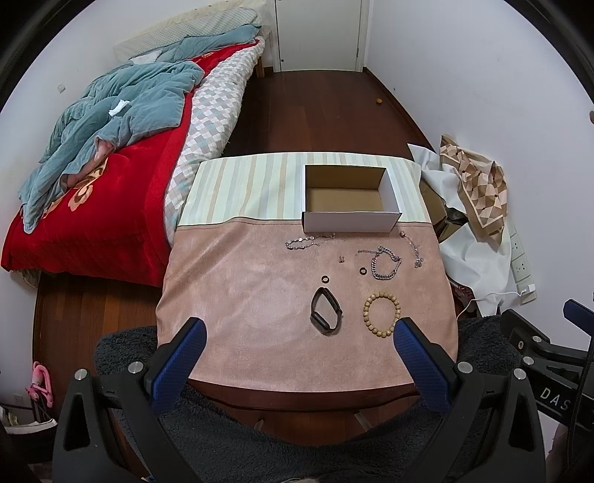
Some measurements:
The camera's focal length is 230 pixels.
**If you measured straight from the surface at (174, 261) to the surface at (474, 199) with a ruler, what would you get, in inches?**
About 42.1 inches apart.

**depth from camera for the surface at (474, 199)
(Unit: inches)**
About 28.6 inches from the camera.

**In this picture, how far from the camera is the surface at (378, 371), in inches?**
That's 13.0 inches.

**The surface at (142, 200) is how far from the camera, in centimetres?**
Around 43.9 centimetres.

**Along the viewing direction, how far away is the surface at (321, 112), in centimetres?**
That's 139.5 centimetres.

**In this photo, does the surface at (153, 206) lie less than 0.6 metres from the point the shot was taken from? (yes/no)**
yes

